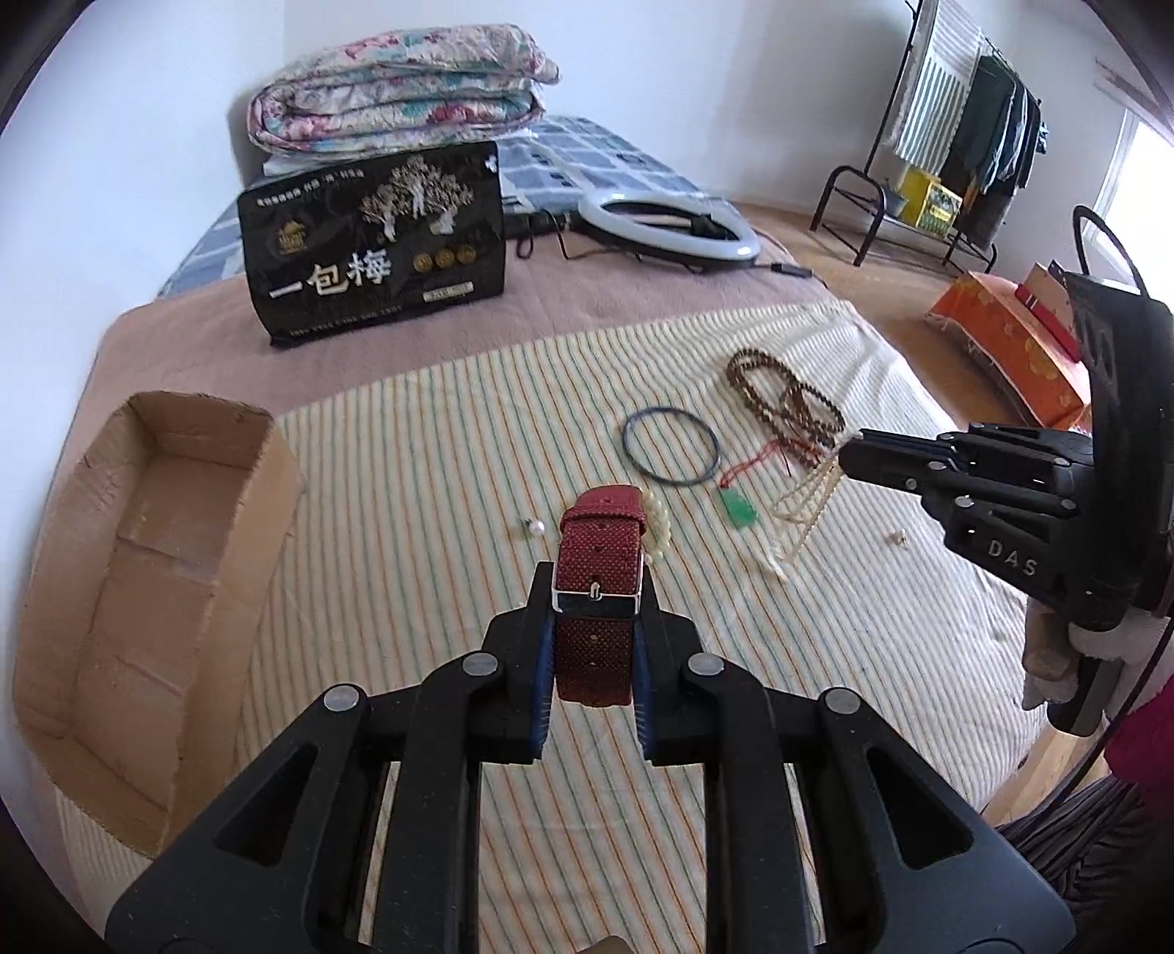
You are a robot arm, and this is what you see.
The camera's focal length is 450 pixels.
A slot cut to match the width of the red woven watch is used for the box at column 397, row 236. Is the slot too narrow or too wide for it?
too narrow

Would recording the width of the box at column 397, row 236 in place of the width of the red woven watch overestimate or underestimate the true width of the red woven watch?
overestimate

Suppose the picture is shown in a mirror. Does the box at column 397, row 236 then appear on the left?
no

